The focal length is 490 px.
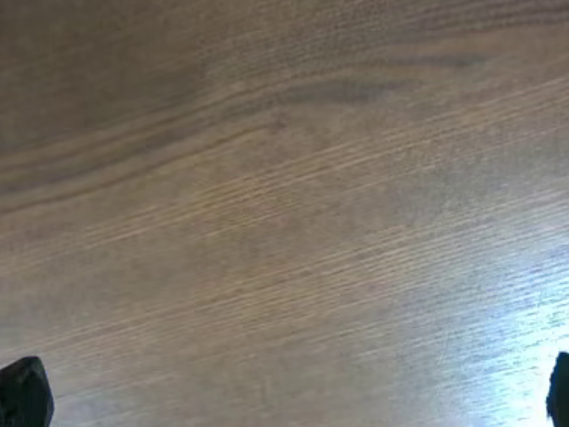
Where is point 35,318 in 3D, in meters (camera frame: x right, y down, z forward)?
(-0.131, 0.055, 0.259)

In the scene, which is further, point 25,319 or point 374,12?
point 25,319

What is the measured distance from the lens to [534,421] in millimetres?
250

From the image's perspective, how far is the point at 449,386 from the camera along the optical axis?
25.0 cm

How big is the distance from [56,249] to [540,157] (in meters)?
0.24

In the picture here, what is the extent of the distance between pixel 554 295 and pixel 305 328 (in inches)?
4.89

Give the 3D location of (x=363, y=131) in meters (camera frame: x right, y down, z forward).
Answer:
(0.038, -0.040, 0.238)

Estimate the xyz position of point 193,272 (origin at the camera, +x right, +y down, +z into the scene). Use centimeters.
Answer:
(-4.6, 3.0, 25.1)

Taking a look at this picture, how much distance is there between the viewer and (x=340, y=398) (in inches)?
10.02

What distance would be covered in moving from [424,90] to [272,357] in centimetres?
15.3

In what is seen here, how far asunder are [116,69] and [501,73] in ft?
0.61

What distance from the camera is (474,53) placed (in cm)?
23.1

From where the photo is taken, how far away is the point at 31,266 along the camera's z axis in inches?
10.06

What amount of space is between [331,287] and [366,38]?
4.82 inches

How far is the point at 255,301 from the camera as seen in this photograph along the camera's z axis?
0.823ft

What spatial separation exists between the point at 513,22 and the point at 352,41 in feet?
0.25

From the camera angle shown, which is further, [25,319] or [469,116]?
[25,319]

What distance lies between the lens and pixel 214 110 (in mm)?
241

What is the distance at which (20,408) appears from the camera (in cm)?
8.7

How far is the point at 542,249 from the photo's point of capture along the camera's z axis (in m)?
0.24
